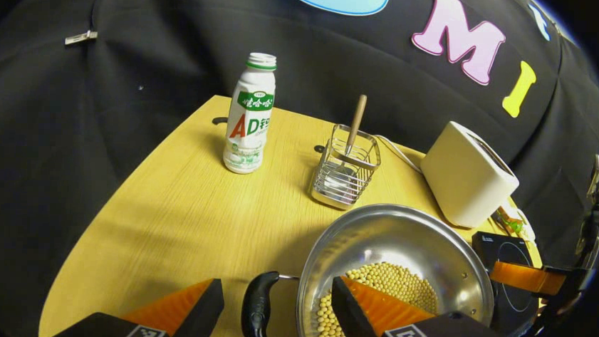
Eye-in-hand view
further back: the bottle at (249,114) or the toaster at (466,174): the toaster
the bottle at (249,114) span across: 2.1 in
